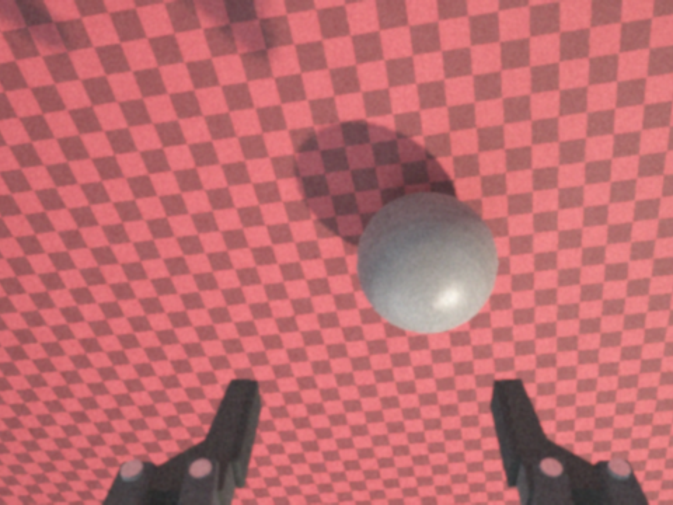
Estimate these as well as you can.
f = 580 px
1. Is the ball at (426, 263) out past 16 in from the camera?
nope
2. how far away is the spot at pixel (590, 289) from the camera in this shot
about 10.5 in
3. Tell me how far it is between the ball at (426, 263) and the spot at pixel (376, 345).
about 4.2 in
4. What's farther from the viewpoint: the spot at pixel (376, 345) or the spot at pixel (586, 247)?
the spot at pixel (376, 345)
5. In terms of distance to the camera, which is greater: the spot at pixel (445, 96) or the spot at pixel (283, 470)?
the spot at pixel (283, 470)
